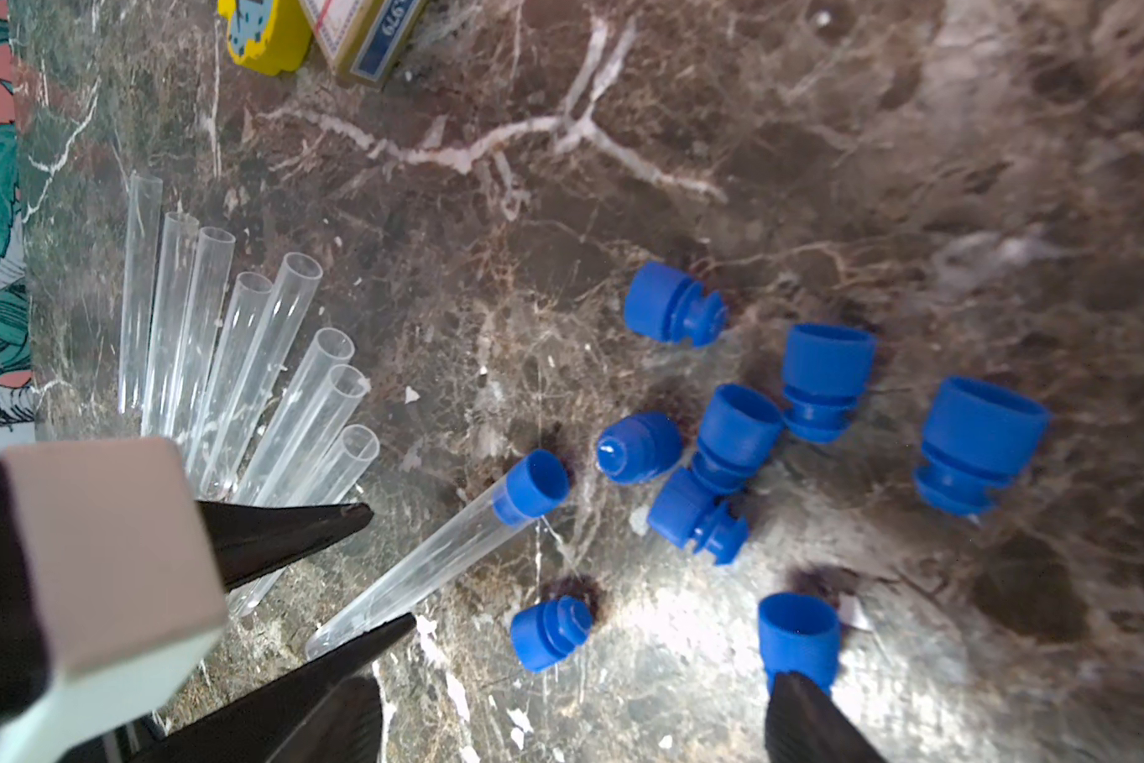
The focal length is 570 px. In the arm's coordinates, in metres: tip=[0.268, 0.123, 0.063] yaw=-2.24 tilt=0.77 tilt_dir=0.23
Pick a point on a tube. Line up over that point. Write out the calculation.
Tube: at (535, 483)
Going straight down, the gripper lands at: (703, 600)
Error right in the image ~ -0.042 m
Error up in the image ~ 0.024 m
Image right, in the arm's axes = (cos(yaw), sin(yaw)) = (cos(-2.24), sin(-2.24)) = (-0.620, -0.784)
Image up, in the arm's axes = (-sin(yaw), cos(yaw)) = (0.784, -0.620)
Move = error right * image right + error up * image up = -0.042 * (-0.620, -0.784) + 0.024 * (0.784, -0.620) = (0.045, 0.018) m
New position = tip + move = (0.268, 0.123) + (0.045, 0.018) = (0.313, 0.141) m
Distance to move = sqrt(0.045**2 + 0.018**2) = 0.048 m
Lined up to begin with (within 0.02 m)? 0.048 >= 0.02, so no
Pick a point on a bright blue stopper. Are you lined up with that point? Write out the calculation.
Bright blue stopper: at (826, 354)
Going straight down, the gripper lands at: (703, 600)
Error right in the image ~ 0.031 m
Error up in the image ~ 0.055 m
Image right, in the arm's axes = (cos(yaw), sin(yaw)) = (cos(-2.24), sin(-2.24)) = (-0.620, -0.784)
Image up, in the arm's axes = (-sin(yaw), cos(yaw)) = (0.784, -0.620)
Move = error right * image right + error up * image up = 0.031 * (-0.620, -0.784) + 0.055 * (0.784, -0.620) = (0.024, -0.058) m
New position = tip + move = (0.268, 0.123) + (0.024, -0.058) = (0.292, 0.065) m
Distance to move = sqrt(0.024**2 + (-0.058)**2) = 0.063 m
Lined up (within 0.02 m)? 0.063 >= 0.02, so no
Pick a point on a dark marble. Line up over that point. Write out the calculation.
Dark marble: at (983, 109)
Going straight down, the gripper lands at: (703, 600)
Error right in the image ~ 0.054 m
Error up in the image ~ 0.096 m
Image right, in the arm's axes = (cos(yaw), sin(yaw)) = (cos(-2.24), sin(-2.24)) = (-0.620, -0.784)
Image up, in the arm's axes = (-sin(yaw), cos(yaw)) = (0.784, -0.620)
Move = error right * image right + error up * image up = 0.054 * (-0.620, -0.784) + 0.096 * (0.784, -0.620) = (0.042, -0.102) m
New position = tip + move = (0.268, 0.123) + (0.042, -0.102) = (0.310, 0.021) m
Distance to move = sqrt(0.042**2 + (-0.102)**2) = 0.110 m
Lined up to begin with (within 0.02 m)? 0.110 >= 0.02, so no
